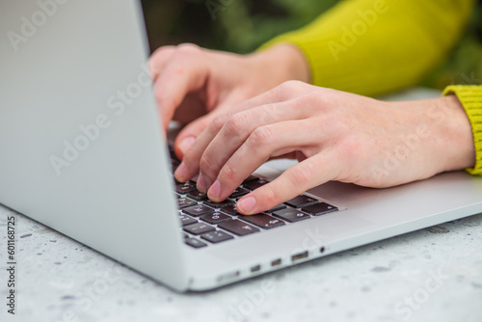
Tell me the distance from the viewpoint to the laptop key @ (263, 221). Give it in centimetres.
Estimated at 51.2 cm.
What's the z-distance of point (295, 203) from the camera, in centimetres?
Maybe 54.2 cm.
Give an estimate of the distance between the laptop keyboard @ (229, 220) and point (52, 242). Give it in centimetres.
~10.7 cm
From point (46, 237), how far is the laptop key @ (263, 221), in centimetres?
Approximately 13.3 cm.
Find the depth of the laptop keyboard. Give it in centimetres.
It's roughly 51.5 cm from the lens.
how far away is point (52, 242) from the camera in this shot
Give it in centimetres.
52.2 cm, roughly.
